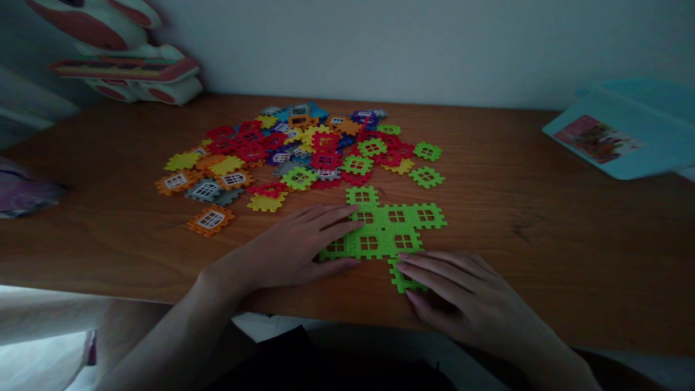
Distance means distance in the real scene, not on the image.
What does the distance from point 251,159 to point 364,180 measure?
8.66 inches

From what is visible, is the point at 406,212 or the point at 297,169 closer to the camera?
the point at 406,212

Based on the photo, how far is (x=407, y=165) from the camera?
13.19 inches

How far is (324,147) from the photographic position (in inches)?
13.31

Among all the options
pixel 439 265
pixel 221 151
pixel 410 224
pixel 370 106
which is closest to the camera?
pixel 439 265

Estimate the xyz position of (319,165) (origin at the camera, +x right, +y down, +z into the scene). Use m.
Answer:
(-0.051, -0.074, 0.321)

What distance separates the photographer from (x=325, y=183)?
30.9 centimetres

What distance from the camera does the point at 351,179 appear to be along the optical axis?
12.44 inches

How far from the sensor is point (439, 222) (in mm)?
272

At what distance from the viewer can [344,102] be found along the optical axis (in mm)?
522

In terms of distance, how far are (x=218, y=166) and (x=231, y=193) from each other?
0.075m

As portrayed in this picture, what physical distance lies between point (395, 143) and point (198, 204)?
38.2cm

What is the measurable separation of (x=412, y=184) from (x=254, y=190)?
0.899 feet

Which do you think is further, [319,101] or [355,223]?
[319,101]

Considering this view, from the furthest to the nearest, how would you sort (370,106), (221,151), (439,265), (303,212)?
(370,106), (221,151), (303,212), (439,265)

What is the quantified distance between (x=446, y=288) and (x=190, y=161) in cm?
46.2

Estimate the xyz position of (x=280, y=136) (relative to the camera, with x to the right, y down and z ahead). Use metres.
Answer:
(-0.142, -0.164, 0.362)

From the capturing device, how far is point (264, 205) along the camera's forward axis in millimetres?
284

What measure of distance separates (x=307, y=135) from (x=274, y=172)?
0.120 m

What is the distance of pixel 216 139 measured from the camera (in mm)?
359

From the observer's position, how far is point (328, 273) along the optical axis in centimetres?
21.4

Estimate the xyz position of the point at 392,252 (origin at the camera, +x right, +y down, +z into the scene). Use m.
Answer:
(0.061, 0.102, 0.247)

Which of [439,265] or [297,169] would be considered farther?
[297,169]
